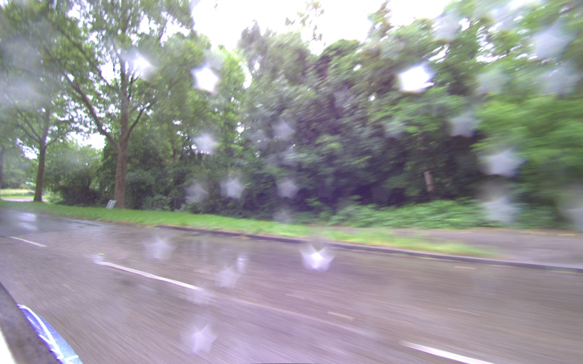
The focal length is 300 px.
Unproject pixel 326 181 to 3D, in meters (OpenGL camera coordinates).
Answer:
(1.85, -0.05, -14.33)

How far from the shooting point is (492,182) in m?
13.3

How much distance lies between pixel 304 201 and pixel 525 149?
10084 millimetres

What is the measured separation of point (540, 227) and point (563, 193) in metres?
2.49

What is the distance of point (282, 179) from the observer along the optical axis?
47.8 ft

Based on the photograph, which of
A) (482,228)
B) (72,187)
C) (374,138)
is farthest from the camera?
(72,187)

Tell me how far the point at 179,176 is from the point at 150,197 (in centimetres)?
373

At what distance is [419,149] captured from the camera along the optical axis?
13.5 metres

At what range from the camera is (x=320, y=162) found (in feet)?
44.6

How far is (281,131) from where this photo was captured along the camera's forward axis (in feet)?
49.1

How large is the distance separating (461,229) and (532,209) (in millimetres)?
2979

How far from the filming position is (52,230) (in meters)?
10.1

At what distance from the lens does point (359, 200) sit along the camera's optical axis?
13.9m

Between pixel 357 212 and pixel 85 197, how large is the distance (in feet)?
117

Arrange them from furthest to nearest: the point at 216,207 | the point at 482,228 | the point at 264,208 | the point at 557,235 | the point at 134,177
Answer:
the point at 134,177 → the point at 216,207 → the point at 264,208 → the point at 482,228 → the point at 557,235

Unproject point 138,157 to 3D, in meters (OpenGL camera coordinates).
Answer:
(-15.05, 2.34, -30.77)

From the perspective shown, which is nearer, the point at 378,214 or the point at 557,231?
the point at 557,231

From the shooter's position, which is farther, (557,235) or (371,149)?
(371,149)

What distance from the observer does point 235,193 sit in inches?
803

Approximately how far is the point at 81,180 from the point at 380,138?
34545 mm

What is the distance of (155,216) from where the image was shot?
12.2m

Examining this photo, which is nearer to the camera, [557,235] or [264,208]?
[557,235]

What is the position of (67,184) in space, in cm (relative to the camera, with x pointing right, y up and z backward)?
(-2820, -42, -3895)
